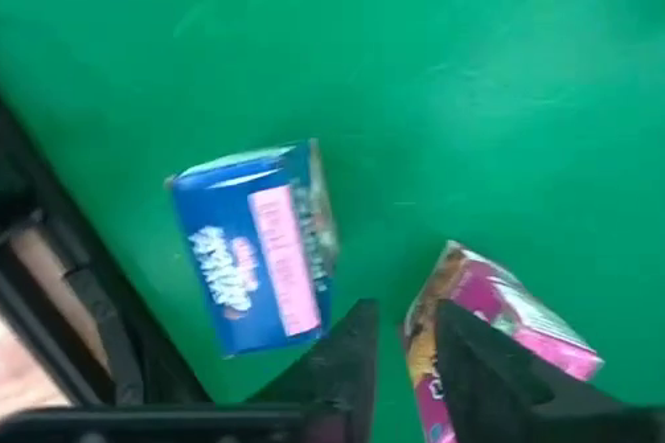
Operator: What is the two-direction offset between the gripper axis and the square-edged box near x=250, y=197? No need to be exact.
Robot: 5 cm to the left, 2 cm up
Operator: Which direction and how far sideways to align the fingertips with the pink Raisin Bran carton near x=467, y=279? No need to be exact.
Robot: 4 cm to the right
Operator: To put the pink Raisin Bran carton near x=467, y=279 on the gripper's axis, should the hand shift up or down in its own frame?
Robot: down
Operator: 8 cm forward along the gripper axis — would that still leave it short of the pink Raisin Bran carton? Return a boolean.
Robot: true
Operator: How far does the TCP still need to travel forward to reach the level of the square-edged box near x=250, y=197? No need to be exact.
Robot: around 5 cm
